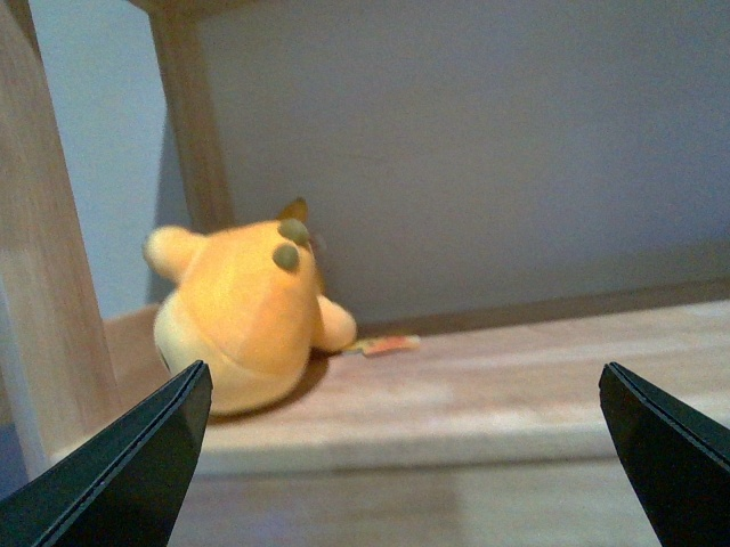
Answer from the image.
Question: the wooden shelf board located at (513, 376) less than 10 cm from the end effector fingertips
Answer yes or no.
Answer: No.

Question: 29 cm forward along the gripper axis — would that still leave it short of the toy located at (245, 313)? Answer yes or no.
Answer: No.

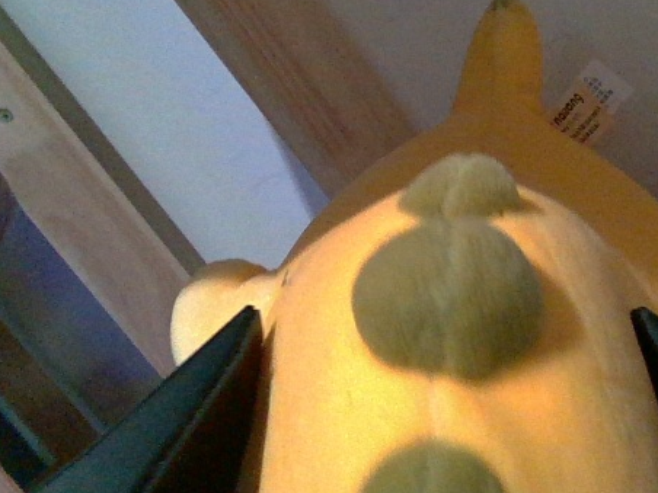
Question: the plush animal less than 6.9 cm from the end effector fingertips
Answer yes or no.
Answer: Yes.

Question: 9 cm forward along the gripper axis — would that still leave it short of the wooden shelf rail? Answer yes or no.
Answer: Yes.

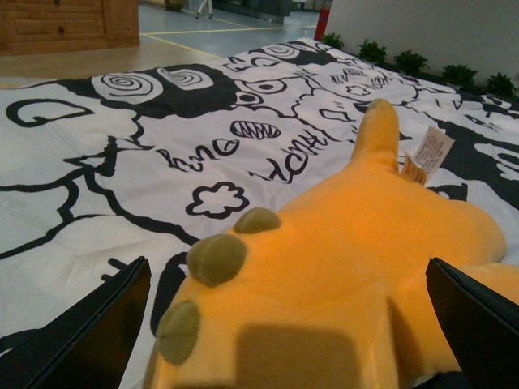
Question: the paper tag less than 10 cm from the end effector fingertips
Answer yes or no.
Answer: No.

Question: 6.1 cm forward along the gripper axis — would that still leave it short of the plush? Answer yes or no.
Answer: No.

